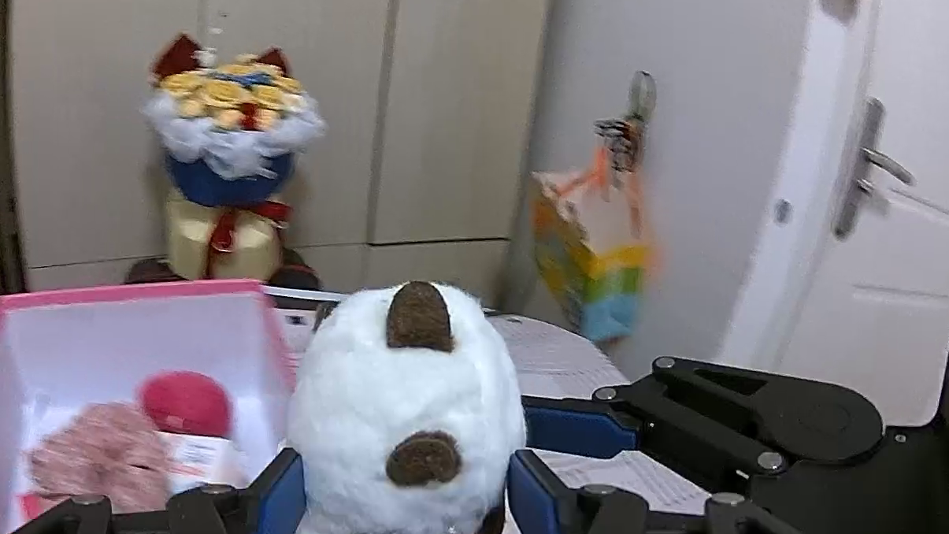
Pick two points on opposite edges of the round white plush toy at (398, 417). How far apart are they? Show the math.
Physical span ≈ 6.4 cm
Opposite edges: (287, 423), (523, 411)
Apparent span = √((523 − 287)² + (423 − 411)²) = 236 px
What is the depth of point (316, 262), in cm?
119.2
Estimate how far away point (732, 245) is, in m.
0.743
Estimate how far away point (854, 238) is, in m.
0.729
